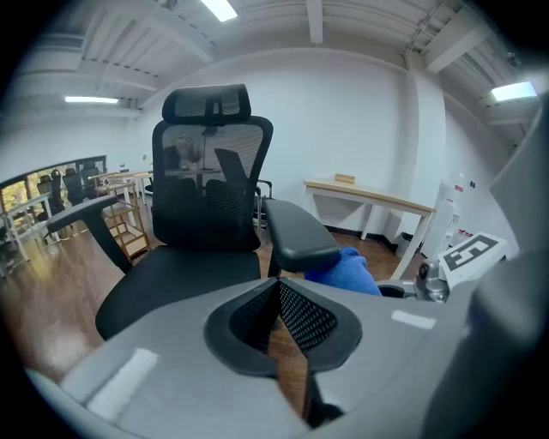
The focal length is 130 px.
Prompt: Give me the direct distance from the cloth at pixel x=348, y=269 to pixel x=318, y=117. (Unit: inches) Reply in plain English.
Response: Looks like 72.1 inches.

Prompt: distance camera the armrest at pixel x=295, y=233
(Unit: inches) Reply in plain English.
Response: I'd estimate 6.4 inches.

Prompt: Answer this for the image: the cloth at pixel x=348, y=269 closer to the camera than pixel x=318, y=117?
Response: yes

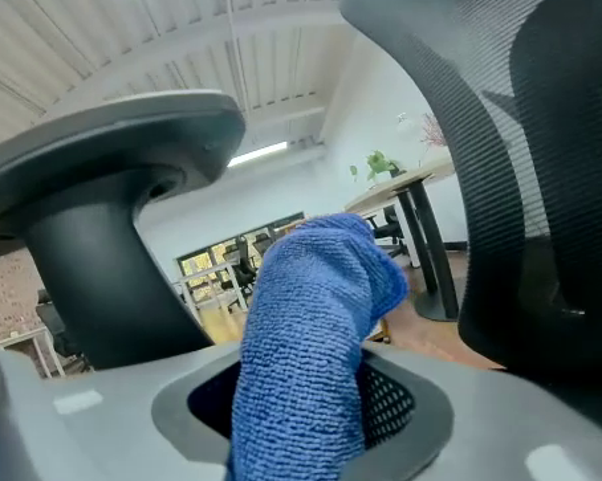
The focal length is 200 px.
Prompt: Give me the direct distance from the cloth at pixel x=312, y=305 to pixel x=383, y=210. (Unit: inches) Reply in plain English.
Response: Looks like 103.7 inches.

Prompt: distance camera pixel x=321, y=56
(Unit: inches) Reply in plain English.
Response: I'd estimate 87.3 inches.

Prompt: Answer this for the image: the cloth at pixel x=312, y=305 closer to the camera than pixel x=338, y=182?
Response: yes

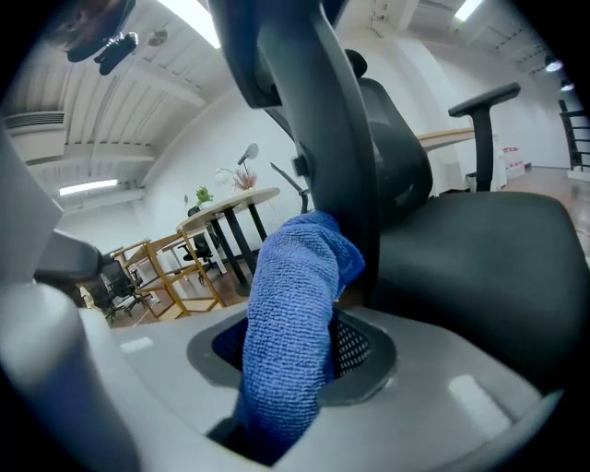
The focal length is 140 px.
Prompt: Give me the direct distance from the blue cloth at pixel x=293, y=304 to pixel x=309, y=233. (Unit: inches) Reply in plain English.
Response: Looks like 1.5 inches.

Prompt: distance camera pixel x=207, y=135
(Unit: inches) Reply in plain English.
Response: I'd estimate 69.0 inches.

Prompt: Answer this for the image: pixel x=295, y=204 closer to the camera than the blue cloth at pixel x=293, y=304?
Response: no

